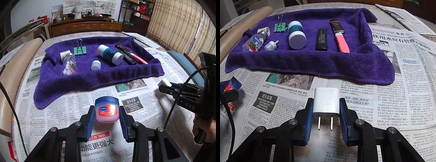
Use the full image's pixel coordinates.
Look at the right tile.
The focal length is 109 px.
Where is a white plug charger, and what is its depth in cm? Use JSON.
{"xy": [326, 103], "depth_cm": 10.4}
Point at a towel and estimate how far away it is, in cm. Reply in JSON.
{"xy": [310, 62], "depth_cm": 16.0}
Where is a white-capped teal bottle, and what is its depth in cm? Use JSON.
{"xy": [296, 36], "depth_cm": 19.2}
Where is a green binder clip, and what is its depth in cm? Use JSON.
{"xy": [279, 25], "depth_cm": 27.6}
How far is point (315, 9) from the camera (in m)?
0.287
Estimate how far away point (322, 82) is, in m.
0.164
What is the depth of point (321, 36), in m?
0.216
